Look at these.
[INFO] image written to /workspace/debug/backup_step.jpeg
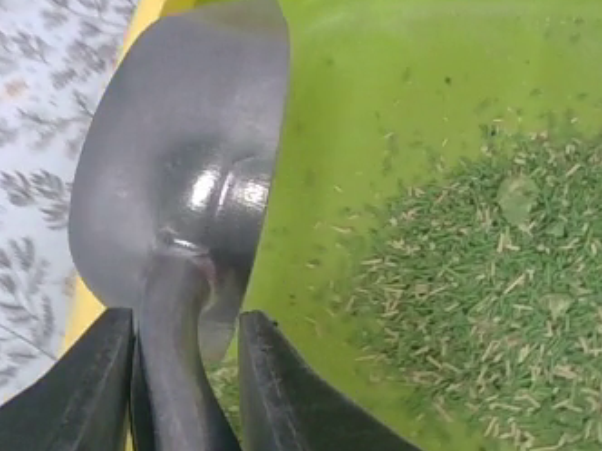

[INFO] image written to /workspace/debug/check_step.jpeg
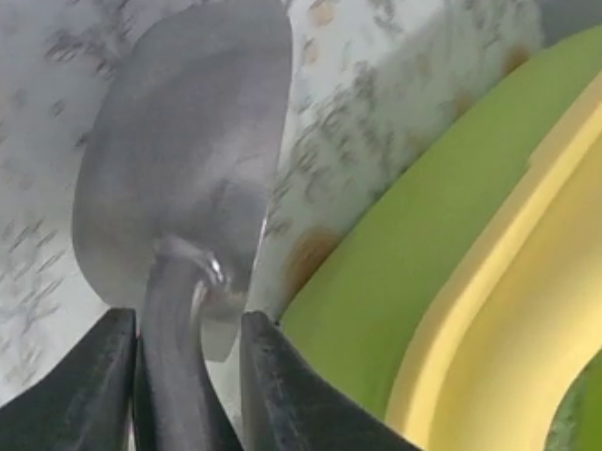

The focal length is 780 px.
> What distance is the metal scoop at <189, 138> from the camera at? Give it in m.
0.158 m
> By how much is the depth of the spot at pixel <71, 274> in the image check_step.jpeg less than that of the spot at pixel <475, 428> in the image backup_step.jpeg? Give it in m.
0.118 m
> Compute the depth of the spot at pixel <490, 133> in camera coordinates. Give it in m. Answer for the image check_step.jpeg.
0.330 m
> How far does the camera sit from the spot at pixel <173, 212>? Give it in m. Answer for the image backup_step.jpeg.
0.154 m
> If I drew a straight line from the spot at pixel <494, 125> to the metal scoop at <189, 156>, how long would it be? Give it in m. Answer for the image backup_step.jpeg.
0.274 m
